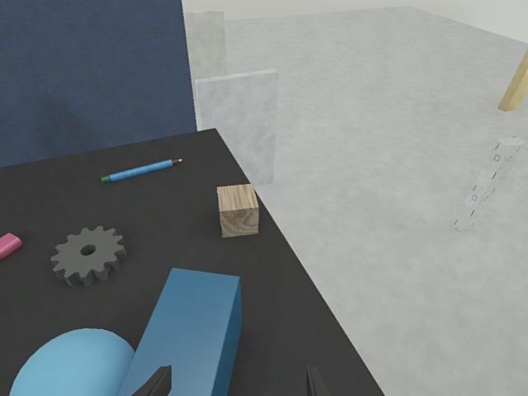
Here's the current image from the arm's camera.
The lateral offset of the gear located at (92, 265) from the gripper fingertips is 5.6 in left.
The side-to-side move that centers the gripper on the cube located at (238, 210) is 0.9 in left.
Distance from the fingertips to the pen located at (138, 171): 13.0 in.
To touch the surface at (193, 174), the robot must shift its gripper 3.4 in left, 3.6 in up and 11.4 in forward.
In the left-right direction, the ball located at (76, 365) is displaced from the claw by 3.5 in left.
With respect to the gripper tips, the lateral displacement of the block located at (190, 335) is 1.4 in left.
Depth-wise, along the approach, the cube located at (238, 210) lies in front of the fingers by 7.7 in.
